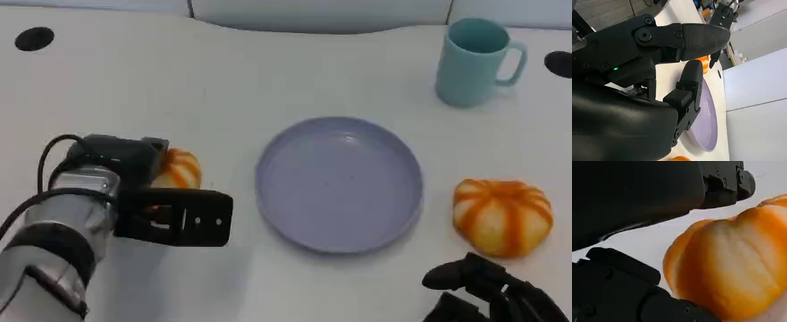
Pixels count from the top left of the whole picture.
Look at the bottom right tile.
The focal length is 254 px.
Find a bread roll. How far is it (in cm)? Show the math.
Pixel: (746, 264)
Edges: (733, 216), (763, 311)
Span in pixels = √((763 − 733)² + (311 − 216)²) = 100 px
Physical span ≈ 5.8 cm
Distance from the camera = focal length × physical span / span in pixels = 254 × 5.8 / 100 = 14.7 cm
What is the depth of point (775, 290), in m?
0.143
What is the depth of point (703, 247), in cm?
13.9
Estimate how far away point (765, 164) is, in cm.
29.6
